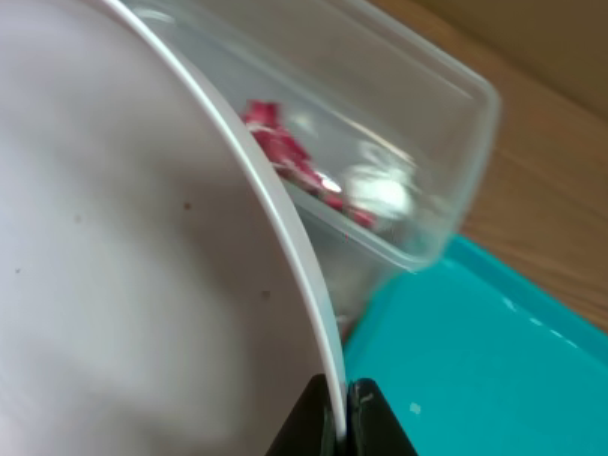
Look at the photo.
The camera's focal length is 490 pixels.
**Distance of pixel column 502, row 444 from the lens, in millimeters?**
The camera is 321 mm from pixel column 502, row 444.

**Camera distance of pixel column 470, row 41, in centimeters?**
57.1 cm.

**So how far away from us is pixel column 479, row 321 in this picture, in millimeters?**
I'd estimate 367 mm.

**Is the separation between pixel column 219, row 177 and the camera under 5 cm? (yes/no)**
No.

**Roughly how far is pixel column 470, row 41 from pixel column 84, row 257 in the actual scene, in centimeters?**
Just about 56.1 cm.

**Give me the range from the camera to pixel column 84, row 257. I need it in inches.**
Depth: 5.1 in.

